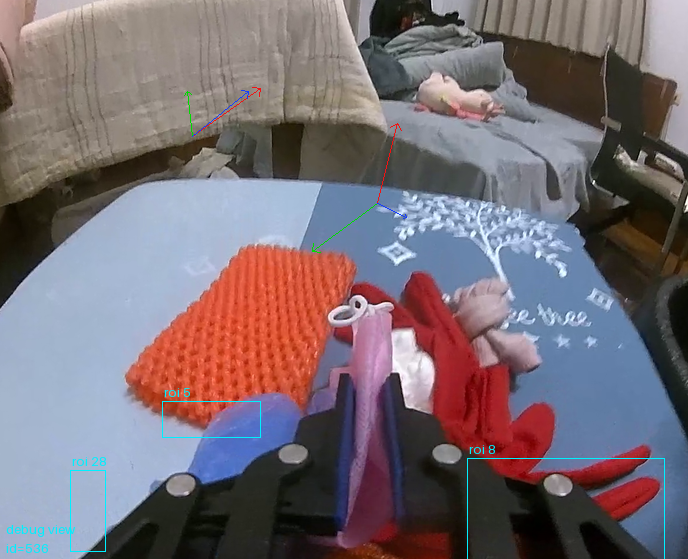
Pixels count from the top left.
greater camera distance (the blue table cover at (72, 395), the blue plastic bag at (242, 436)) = the blue table cover
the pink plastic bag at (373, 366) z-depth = 12 cm
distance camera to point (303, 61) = 55 cm
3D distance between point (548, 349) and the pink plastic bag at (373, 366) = 16 cm
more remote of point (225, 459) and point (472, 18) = point (472, 18)
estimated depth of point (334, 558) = 10 cm
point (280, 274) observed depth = 24 cm
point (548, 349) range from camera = 22 cm
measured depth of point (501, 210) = 39 cm
